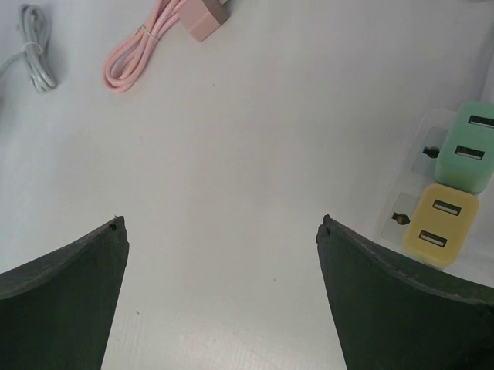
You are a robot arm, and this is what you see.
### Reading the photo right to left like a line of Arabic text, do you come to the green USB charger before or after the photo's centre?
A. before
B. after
A

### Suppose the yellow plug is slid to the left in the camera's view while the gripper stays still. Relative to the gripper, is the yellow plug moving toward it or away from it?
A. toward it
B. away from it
A

